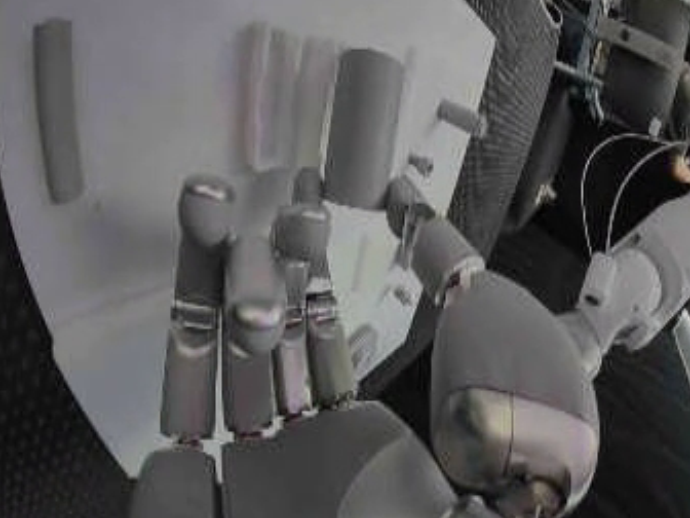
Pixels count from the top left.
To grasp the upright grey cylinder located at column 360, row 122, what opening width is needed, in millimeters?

I'd estimate 30 millimeters.

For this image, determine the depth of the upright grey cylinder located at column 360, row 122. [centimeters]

About 11.7 centimeters from the camera.

